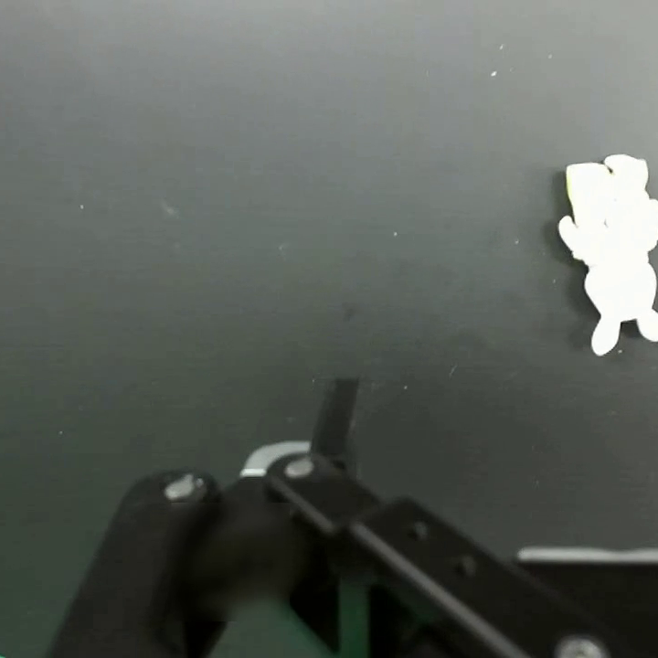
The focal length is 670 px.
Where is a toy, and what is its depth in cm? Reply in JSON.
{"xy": [618, 252], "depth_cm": 32.6}
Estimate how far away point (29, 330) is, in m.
0.413
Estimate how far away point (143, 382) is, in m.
0.410
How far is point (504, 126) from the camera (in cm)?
34.4
